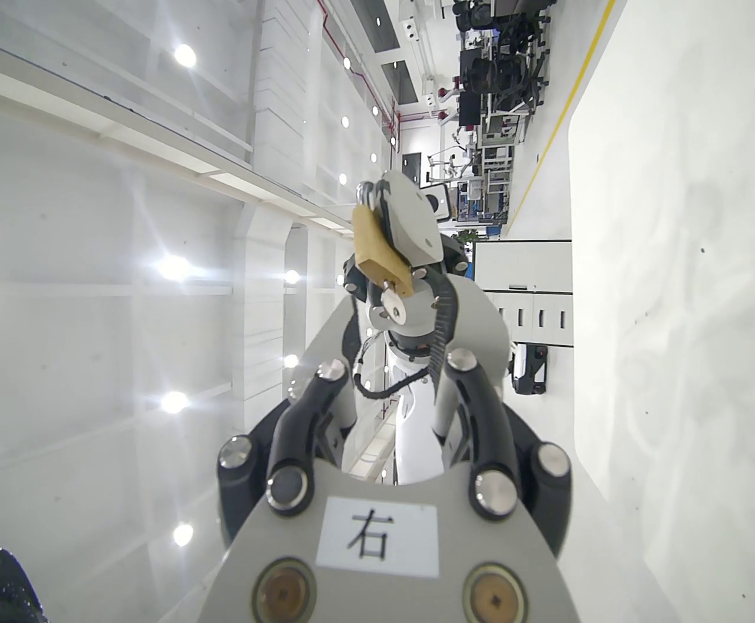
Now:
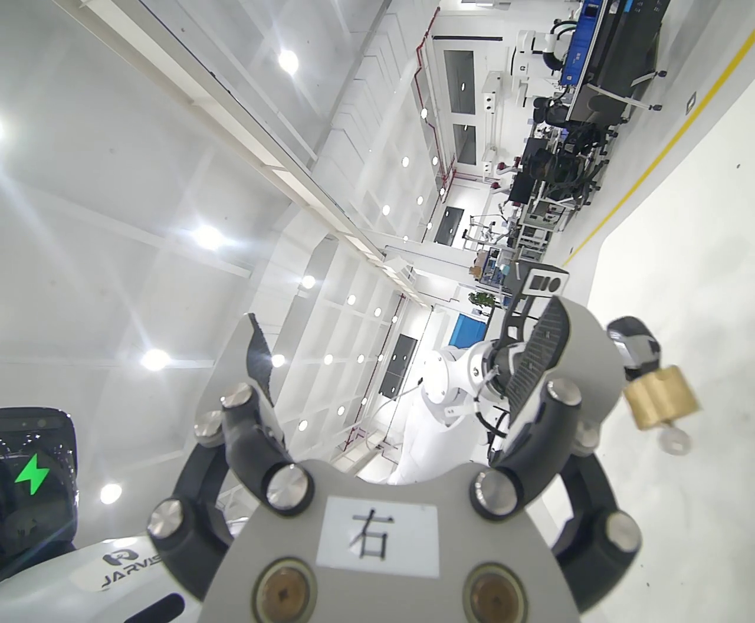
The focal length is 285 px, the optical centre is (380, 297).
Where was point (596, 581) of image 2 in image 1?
on the gripper
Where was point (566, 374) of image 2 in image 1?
moved
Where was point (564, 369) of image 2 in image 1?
moved
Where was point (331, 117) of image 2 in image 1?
[246, 96]
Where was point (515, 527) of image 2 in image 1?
on the gripper
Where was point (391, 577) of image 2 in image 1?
on the gripper
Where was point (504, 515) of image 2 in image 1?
on the gripper
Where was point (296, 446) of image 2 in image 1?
hidden
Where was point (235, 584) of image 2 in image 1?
on the gripper
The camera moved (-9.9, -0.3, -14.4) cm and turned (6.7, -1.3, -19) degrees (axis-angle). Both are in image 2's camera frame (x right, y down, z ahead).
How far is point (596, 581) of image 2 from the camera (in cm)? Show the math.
Same point in image 1: it moves with the camera, so can't triangulate
Depth ~ 5.9 cm
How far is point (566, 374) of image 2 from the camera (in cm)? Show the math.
Same point in image 1: it moved, so can't triangulate
Depth ~ 8.6 cm
